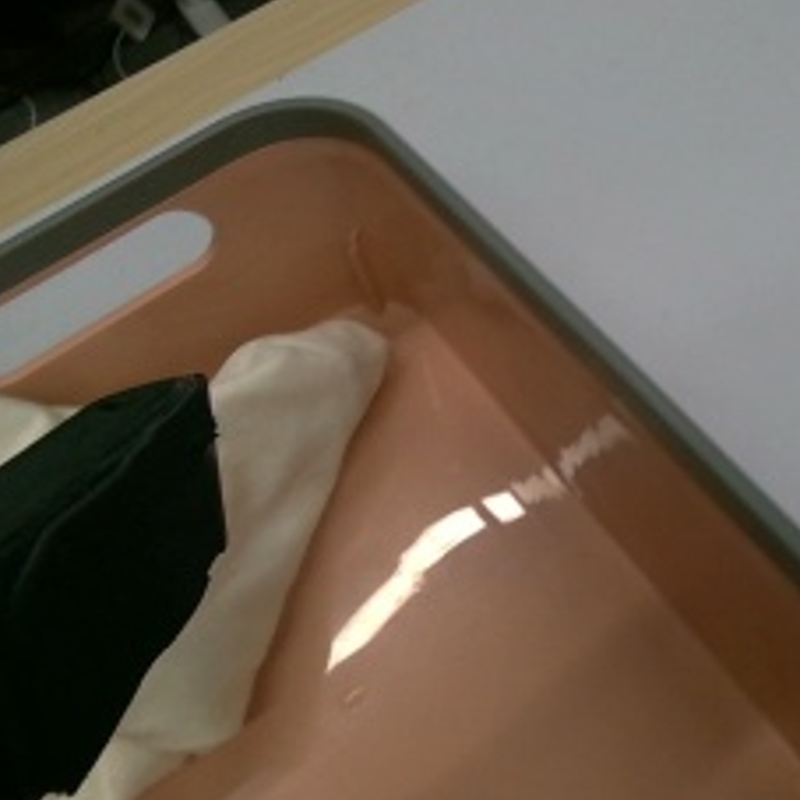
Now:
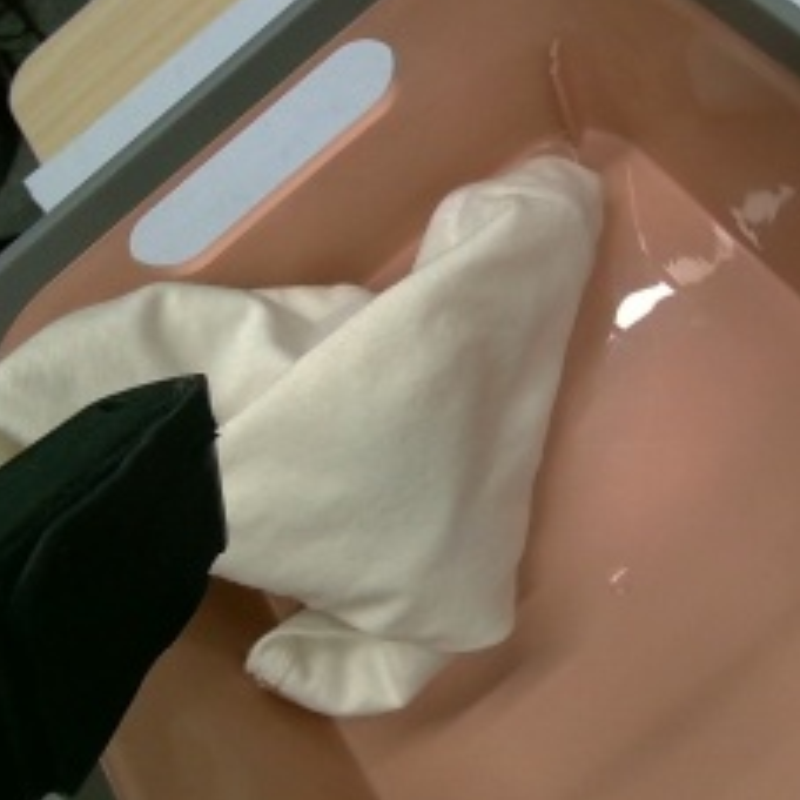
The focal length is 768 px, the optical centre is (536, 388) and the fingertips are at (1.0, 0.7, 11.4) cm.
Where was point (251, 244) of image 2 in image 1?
[64, 368]
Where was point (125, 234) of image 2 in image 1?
out of view
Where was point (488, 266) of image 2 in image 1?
[249, 400]
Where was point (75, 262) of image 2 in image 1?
out of view
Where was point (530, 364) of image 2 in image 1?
[292, 490]
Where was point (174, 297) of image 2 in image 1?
out of view
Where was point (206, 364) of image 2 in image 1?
out of view
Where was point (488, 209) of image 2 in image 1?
[266, 355]
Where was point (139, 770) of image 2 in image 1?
out of view
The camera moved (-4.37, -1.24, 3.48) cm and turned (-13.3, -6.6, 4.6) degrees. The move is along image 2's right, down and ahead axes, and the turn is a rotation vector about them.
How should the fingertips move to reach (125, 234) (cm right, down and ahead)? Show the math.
In image 1: out of view, so can't triangulate
Depth by eye ≈ 18.8 cm
Right of the camera = (x − centre x) × depth / focal length = (125 − 536) × 18.8 / 768 = -10.1 cm
Down from the camera = (y − centre y) × depth / focal length = (234 − 388) × 18.8 / 768 = -3.8 cm
Offset = (right, down, depth) − fingertips = (-10.1, -3.8, 18.8) − (1.0, 0.7, 11.4) = (-11.1, -4.5, 7.4) cm
Would closing now pinch that exact spot? no
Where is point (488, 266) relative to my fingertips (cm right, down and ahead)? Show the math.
In image 1: (249, 400)
Lens distortion: small
With the camera's turn undone = (249, 400) rotated by (13.3, 6.6, -4.6) degrees = (336, 241)
Parallax in x = 336 − 488 = -152 px
Pixels from centre = 336 − 536 = -200 px
Depth = (focal length × move right − pixels from centre × move ahead) / parallax = (768 × (-4.37) − (-200) × 3.48) / (-152) = (-3356.16 − (-696)) / (-152) = -2660.16 / (-152) = 17.5 cm
Right of the camera = (x − centre x) × depth / focal length = (488 − 536) × 17.5 / 768 = -1.1 cm
Down from the camera = (y − centre y) × depth / focal length = (266 − 388) × 17.5 / 768 = -2.8 cm
Offset = (right, down, depth) − fingertips = (-1.1, -2.8, 17.5) − (1.0, 0.7, 11.4) = (-2.1, -3.5, 6.1) cm
Would closing now pinch that exact spot? no
